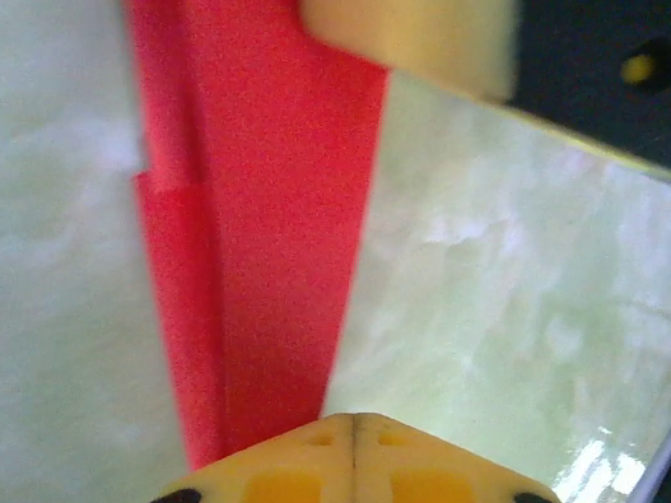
Q: Find the depth of the spot at pixel (210,8). [inches] Just the number.
A: 2.8
Q: Tell me the distance from the viewpoint to the spot at pixel (248,52). [inches] Just the number.
A: 3.0
Q: Work out how far the spot at pixel (336,283) is from the camera's viewpoint. [inches] Just the number.
A: 3.7
